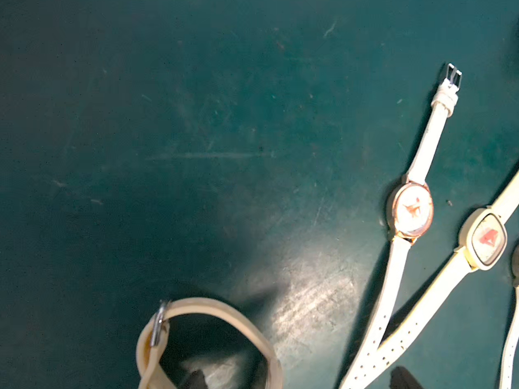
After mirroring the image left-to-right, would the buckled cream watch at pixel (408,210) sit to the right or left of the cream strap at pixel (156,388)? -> left
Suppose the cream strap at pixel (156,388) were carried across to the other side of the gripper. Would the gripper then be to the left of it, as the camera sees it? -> yes
